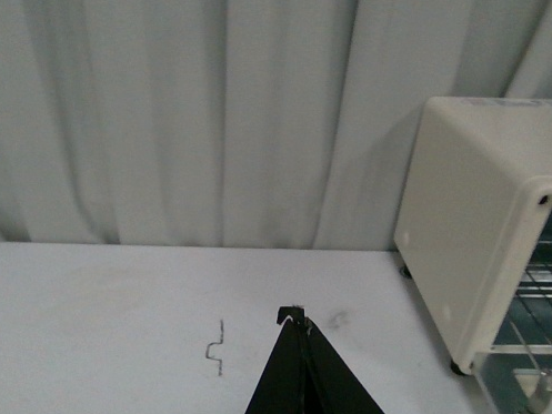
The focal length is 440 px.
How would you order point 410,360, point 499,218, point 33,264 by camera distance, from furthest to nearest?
point 33,264, point 410,360, point 499,218

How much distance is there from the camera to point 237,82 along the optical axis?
434mm

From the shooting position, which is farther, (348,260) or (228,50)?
(348,260)

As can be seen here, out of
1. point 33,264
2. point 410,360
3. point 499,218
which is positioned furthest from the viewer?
point 33,264

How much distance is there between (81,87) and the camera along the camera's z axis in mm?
443

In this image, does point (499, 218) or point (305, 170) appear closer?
point (499, 218)

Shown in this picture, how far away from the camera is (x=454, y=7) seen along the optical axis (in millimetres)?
411

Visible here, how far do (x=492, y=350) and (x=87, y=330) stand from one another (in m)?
0.37

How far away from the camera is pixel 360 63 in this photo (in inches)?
16.83

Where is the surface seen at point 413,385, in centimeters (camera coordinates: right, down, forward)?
(12.1, 15.7, 38.8)

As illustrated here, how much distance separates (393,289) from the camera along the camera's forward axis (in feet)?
1.66

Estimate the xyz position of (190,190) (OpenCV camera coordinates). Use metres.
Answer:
(-0.098, -0.019, 0.505)

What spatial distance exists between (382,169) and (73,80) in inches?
13.18

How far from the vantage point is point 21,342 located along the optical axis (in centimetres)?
40.8

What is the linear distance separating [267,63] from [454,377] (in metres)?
0.34

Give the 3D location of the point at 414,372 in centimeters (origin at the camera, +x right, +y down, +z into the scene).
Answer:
(12.6, 15.1, 40.2)

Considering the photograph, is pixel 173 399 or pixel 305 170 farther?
pixel 305 170

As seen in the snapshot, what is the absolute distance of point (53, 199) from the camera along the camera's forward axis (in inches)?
19.75

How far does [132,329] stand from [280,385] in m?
0.40

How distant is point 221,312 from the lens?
45.9 centimetres

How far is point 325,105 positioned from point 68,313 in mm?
340

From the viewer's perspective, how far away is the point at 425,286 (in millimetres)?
440

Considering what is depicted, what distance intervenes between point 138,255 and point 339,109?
291mm
